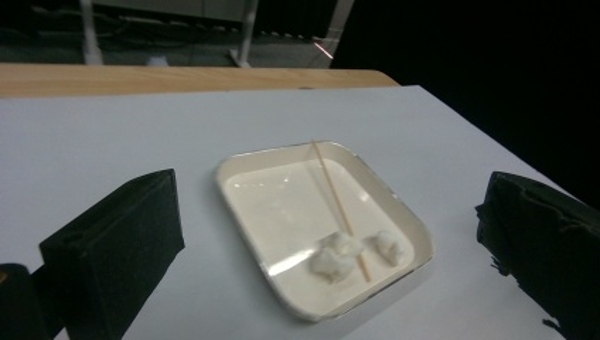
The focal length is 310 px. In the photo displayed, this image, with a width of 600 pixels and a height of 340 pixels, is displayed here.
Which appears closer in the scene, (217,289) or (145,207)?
(145,207)

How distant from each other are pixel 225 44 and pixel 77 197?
1970mm

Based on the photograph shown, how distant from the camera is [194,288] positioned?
0.619 ft

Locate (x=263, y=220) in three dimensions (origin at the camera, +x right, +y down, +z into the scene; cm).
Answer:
(-2.8, 3.9, 24.1)

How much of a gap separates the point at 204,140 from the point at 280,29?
224.1 centimetres

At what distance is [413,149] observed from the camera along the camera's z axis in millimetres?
402

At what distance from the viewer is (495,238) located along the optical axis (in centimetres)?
8.0

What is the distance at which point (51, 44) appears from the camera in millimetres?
1425

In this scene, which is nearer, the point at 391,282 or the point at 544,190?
the point at 544,190

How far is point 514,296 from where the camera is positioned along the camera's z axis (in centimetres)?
26.4

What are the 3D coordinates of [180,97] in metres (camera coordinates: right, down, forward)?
(-0.130, -0.080, 0.332)

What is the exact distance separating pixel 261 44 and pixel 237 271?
2.182m

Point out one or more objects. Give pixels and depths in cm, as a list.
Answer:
- tray (406, 213): 27.5 cm
- thin wooden stick (340, 206): 27.8 cm

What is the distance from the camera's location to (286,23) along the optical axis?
227.0cm

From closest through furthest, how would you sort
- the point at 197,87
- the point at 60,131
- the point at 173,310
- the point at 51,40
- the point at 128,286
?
1. the point at 128,286
2. the point at 173,310
3. the point at 60,131
4. the point at 197,87
5. the point at 51,40

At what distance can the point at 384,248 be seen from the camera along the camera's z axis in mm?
249

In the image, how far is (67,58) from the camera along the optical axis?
4.555 ft

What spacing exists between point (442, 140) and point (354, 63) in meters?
0.914
